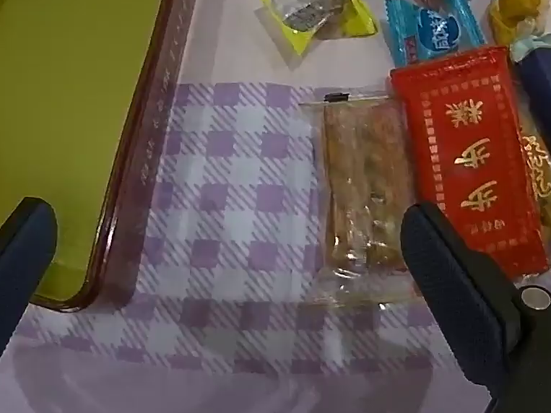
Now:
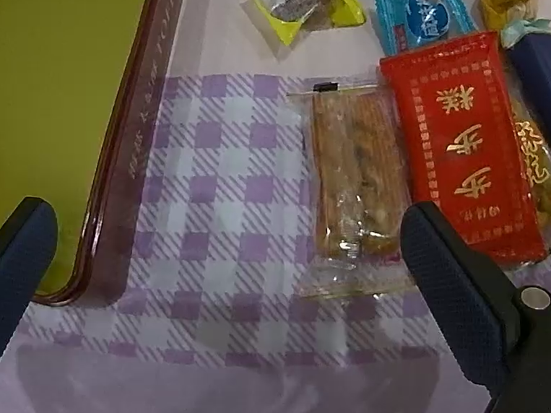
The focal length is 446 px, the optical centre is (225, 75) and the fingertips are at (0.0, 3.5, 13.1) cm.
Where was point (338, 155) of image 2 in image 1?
[349, 167]
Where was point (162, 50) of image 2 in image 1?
[175, 56]
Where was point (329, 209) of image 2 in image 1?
[338, 220]
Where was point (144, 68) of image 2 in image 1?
[157, 73]
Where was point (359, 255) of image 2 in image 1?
[366, 266]
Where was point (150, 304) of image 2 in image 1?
[159, 310]
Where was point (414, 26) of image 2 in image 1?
[425, 38]
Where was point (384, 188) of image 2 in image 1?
[393, 199]
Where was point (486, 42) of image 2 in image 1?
[496, 56]
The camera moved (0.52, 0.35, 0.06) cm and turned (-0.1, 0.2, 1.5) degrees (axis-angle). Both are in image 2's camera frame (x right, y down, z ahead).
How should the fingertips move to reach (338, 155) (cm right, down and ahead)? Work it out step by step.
In image 1: (349, 167)
Lens distortion: small
With the camera's turn undone = (349, 167) rotated by (0.1, -0.2, -1.5) degrees = (350, 163)
Disparity in x = 350 - 338 = 12 px
Pixels from centre = 350 - 225 = 125 px
Depth = (focal length * move right - pixels from centre * move ahead) / disparity = (446 * 0.52 - 125 * 0.06) / 12 = (231.92 - 7.5) / 12 = 224.42 / 12 = 18.7 cm
Right of the camera ≈ 4.9 cm
Down from the camera ≈ 3.5 cm
From the fingertips = (right, down, depth) - fingertips = (4.9, 3.5, 18.7) - (0.0, 3.5, 13.1) = (4.9, 0.0, 5.6) cm
If I closed now, would that point be between the fingertips? no
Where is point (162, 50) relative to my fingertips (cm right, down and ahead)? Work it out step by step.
In image 1: (175, 56)
Lens distortion: small
With the camera's turn undone = (175, 56) rotated by (0.1, -0.2, -1.5) degrees = (173, 57)
Disparity in x = 173 - 162 = 11 px
Pixels from centre = 173 - 225 = -52 px
Depth = (focal length * move right - pixels from centre * move ahead) / disparity = (446 * 0.52 - (-52) * 0.06) / 11 = (231.92 - (-3.12)) / 11 = 235.04 / 11 = 21.4 cm
Right of the camera = (x - centre x) * depth / focal length = (162 - 225) * 21.4 / 446 = -3.0 cm
Down from the camera = (y - centre y) * depth / focal length = (50 - 75) * 21.4 / 446 = -1.2 cm
From the fingertips = (right, down, depth) - fingertips = (-3.0, -1.2, 21.4) - (0.0, 3.5, 13.1) = (-3.0, -4.7, 8.3) cm
If I closed now, would that point be between the fingertips? no
